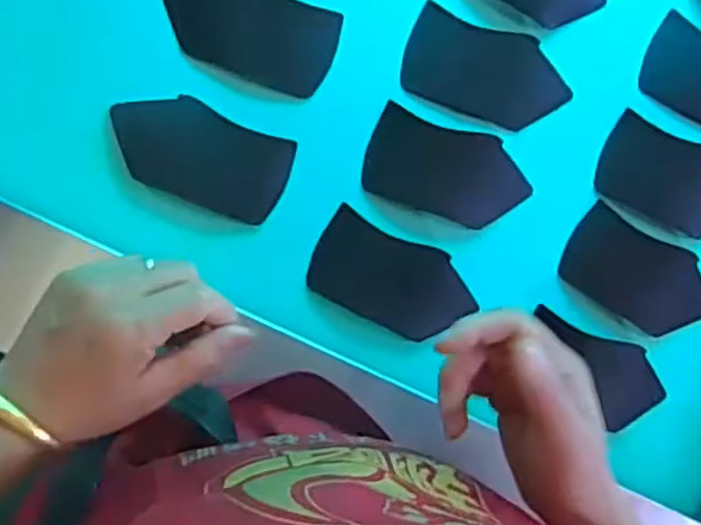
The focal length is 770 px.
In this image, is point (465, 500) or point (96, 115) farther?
point (96, 115)

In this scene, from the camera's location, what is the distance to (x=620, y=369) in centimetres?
60.1

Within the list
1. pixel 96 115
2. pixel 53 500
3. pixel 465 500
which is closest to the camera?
pixel 465 500

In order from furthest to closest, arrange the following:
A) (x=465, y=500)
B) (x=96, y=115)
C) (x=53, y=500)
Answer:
(x=96, y=115)
(x=53, y=500)
(x=465, y=500)

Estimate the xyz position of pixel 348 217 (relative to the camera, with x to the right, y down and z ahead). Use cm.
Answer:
(-0.1, -3.4, 58.7)

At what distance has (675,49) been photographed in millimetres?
612

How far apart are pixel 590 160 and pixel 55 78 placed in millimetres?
406

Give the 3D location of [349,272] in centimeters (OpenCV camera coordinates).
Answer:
(-0.1, 0.8, 58.9)

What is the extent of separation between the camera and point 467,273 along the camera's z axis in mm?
596

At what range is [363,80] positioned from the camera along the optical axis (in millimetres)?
592

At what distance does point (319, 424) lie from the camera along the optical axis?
0.50 metres

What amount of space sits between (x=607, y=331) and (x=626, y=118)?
169 millimetres

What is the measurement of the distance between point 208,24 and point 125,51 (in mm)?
63

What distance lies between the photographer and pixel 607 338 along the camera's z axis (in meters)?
0.60

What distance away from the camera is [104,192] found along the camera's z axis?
1.847ft

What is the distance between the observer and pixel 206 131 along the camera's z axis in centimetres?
58.1

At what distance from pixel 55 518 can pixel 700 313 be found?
0.49 metres

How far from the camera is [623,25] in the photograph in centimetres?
61.1

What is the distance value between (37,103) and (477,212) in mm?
327

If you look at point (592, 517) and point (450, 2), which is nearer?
point (592, 517)

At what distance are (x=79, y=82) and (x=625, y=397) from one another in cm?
47.7

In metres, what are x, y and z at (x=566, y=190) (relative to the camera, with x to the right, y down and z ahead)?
(0.172, -0.057, 0.606)
